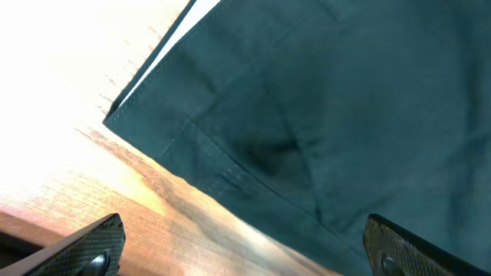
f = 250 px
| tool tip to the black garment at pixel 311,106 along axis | 9.1 centimeters |
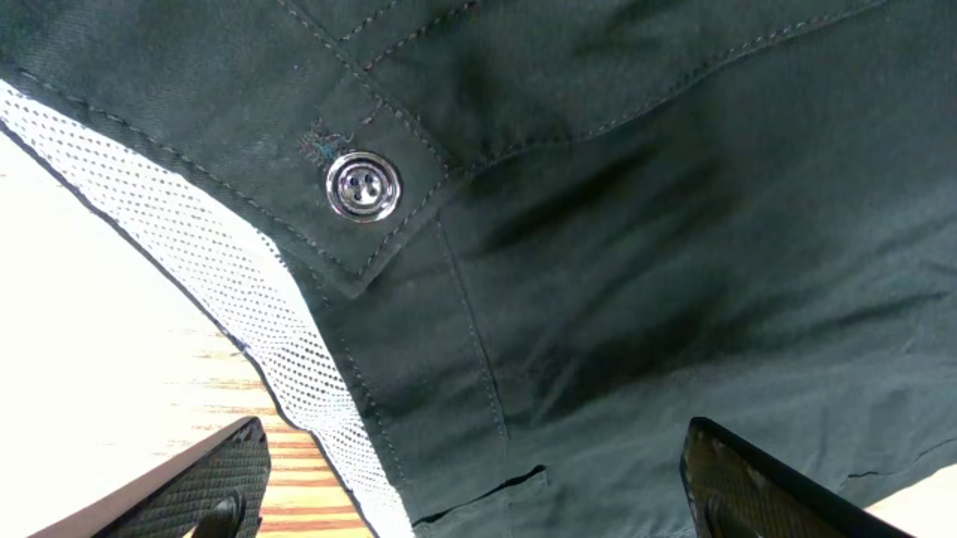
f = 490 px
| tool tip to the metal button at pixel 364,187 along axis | 3.6 centimeters |
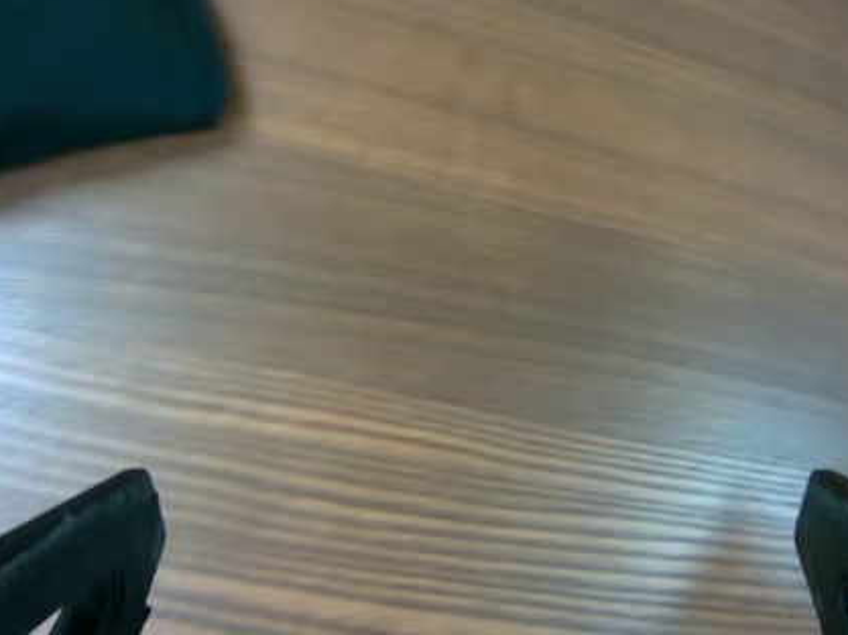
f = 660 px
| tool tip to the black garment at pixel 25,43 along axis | 22.4 centimeters |
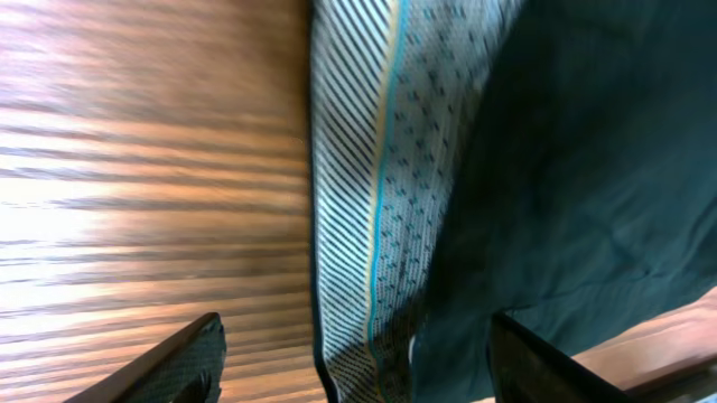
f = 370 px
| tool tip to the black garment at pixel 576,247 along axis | 7.0 centimeters |
